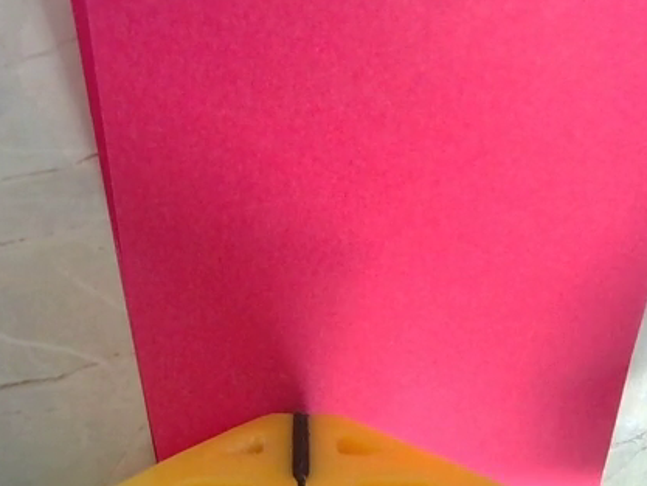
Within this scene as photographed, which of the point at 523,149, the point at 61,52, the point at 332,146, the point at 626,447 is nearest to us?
the point at 61,52

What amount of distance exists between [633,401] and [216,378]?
0.131 metres

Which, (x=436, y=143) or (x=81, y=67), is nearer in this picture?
(x=81, y=67)

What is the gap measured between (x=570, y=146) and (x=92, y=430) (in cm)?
9.1

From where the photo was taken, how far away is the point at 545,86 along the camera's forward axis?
0.333 feet

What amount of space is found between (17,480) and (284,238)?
0.043 metres

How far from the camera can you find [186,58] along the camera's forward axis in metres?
0.066

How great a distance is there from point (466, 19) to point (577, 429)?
104mm

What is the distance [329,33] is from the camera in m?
0.075

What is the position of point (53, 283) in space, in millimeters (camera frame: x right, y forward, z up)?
(-30, 66, -4)

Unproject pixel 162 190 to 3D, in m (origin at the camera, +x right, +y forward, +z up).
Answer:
(-0.019, 0.070, 0.006)

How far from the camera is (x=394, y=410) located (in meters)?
0.106

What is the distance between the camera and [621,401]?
0.534 ft

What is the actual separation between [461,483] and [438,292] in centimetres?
3.7

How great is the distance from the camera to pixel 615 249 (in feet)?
0.438

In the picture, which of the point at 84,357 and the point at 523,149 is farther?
the point at 523,149

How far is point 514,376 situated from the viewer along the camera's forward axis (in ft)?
0.405

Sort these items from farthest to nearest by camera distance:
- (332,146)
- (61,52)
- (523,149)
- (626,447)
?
(626,447), (523,149), (332,146), (61,52)

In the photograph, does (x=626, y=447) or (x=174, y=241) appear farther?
(x=626, y=447)

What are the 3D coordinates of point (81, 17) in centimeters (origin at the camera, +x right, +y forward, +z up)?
(-2.5, 6.0, 2.3)

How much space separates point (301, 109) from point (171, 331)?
0.106ft

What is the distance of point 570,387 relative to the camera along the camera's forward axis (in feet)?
0.454

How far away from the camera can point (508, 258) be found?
0.111 metres
